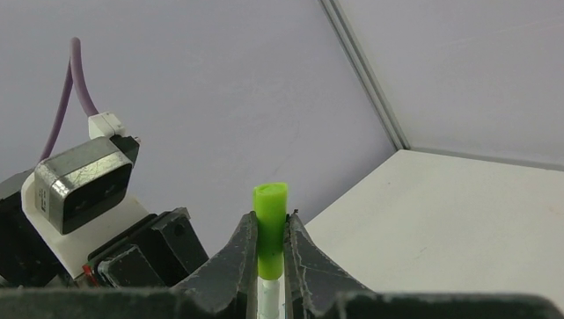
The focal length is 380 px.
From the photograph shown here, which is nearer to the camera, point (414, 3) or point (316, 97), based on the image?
point (414, 3)

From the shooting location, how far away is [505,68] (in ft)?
2.043

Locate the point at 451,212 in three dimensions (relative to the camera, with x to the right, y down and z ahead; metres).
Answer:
(0.298, 0.093, 0.665)

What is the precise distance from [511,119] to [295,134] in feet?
1.458

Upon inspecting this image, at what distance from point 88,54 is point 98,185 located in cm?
65.5

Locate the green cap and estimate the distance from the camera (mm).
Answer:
(270, 216), 132 mm

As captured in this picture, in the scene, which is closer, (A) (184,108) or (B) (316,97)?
(A) (184,108)

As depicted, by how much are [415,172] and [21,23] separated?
0.836 meters

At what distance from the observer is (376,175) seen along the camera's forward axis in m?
0.928

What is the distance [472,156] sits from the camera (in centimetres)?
81.8

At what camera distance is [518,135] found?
680 mm

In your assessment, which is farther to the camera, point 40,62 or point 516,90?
point 40,62

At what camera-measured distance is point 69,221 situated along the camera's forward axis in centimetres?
19.2

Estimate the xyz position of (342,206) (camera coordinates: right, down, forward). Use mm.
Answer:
(142, 110, 890)

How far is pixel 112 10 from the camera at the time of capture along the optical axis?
74.7 centimetres

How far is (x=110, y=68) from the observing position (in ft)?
2.486

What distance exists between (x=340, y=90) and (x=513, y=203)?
18.62 inches

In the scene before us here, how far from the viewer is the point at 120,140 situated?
0.712 ft
